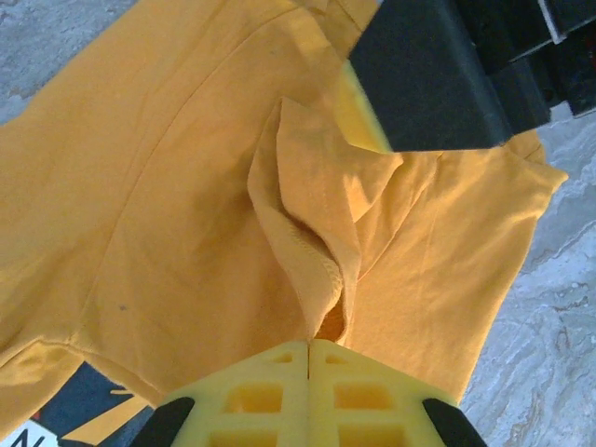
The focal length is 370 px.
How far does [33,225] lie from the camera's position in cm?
15.2

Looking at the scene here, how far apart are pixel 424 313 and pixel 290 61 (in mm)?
161

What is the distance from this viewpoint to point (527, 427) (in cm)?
23.1

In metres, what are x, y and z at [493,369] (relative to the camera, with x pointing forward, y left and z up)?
(0.229, -0.121, -0.092)

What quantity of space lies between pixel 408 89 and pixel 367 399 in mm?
93

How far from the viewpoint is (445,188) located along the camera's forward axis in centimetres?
22.5

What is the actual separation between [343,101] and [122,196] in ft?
0.345

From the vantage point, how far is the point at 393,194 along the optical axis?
212mm

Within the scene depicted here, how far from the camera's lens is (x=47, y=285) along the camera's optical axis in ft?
0.487

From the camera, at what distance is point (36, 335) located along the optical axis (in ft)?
0.467

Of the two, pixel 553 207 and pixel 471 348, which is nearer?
pixel 471 348

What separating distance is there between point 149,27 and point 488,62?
161 millimetres

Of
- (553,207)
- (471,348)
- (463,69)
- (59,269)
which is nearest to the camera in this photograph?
(463,69)

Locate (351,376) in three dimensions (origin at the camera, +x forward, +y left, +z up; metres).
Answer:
(0.068, -0.009, -0.028)

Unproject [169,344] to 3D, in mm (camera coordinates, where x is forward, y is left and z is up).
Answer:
(159, 59, -53)

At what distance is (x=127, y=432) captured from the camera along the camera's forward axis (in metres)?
0.159

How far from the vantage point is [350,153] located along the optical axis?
0.631 feet

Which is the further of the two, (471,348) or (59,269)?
(471,348)

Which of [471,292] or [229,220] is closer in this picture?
[229,220]

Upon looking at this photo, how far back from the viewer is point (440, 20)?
101mm

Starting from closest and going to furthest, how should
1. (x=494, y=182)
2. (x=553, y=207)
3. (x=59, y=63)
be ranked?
(x=59, y=63) < (x=494, y=182) < (x=553, y=207)

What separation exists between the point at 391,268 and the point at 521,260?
0.093m

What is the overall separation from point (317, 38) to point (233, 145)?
3.19 inches
